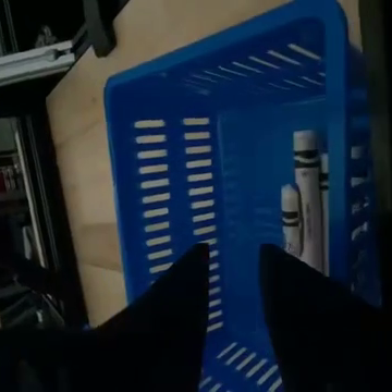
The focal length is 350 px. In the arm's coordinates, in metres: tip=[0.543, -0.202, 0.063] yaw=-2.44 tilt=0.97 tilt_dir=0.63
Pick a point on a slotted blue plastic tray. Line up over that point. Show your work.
Slotted blue plastic tray: at (226, 163)
Where the gripper would land: (329, 230)
Gap right in the image ≈ -0.068 m
Gap up in the image ≈ 0.014 m
Image right, in the arm's axes = (cos(yaw), sin(yaw)) = (cos(-2.44), sin(-2.44)) = (-0.764, -0.645)
Image up, in the arm's axes = (-sin(yaw), cos(yaw)) = (0.645, -0.764)
Move = gap right × image right + gap up × image up = -0.068 × (-0.764, -0.645) + 0.014 × (0.645, -0.764) = (0.061, 0.033) m
Target = tip + move = (0.543, -0.202) + (0.061, 0.033) = (0.604, -0.169) m
Distance to move = √(0.061² + 0.033²) = 0.069 m
Lined up already (within 0.02 m)? 0.069 ≥ 0.02, so no
